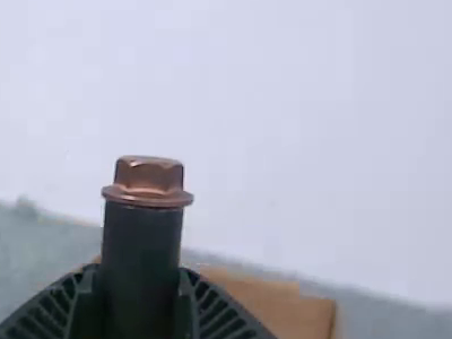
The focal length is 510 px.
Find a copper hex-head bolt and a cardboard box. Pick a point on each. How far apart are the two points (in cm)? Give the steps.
Copper hex-head bolt: pixel (148, 181), depth ≈ 11.0 cm
Cardboard box: pixel (306, 324), depth ≈ 30.6 cm
Difference in the image plane ≈ 12.5 cm
Depth difference = 30.6 - 11.0 = 19.6 cm
Distance = √(difference in the image plane² + depth difference²) = √(12.5² + 19.6²) = 23.2 cm
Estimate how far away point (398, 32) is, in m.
0.349
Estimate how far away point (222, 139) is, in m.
0.422
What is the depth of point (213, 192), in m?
0.436
